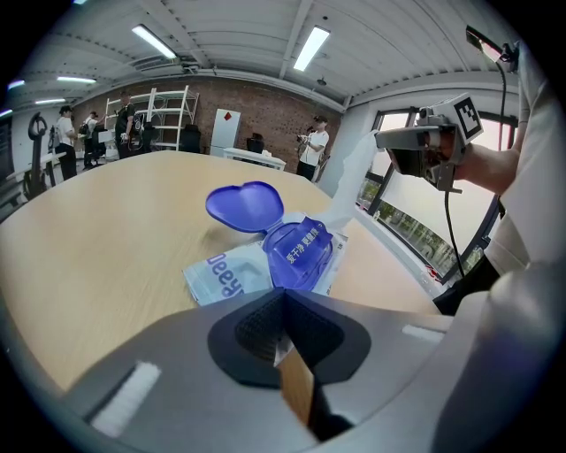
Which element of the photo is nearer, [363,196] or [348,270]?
[348,270]

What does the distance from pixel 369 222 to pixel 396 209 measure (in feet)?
2.022

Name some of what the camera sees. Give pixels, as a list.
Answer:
- pack (231, 272)
- wipe (350, 181)

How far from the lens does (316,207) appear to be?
44.6 centimetres

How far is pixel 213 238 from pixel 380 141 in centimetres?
28.4

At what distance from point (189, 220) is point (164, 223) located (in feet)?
0.145

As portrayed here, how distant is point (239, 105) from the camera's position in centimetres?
277.8

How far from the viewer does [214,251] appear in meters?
0.169

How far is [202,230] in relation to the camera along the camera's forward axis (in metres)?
0.197

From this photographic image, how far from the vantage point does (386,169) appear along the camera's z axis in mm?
2171

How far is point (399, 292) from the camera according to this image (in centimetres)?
18.9

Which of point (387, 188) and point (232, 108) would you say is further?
point (232, 108)

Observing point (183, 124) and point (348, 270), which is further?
point (183, 124)

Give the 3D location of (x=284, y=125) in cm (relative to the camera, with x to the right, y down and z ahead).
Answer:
(5.9, -274.3, 320.6)

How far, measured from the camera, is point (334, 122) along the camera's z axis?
3.235m

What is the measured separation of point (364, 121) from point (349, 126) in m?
0.601

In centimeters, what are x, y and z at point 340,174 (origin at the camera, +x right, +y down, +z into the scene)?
(148.3, -126.3, 315.0)

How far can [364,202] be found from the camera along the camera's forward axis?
2626 mm
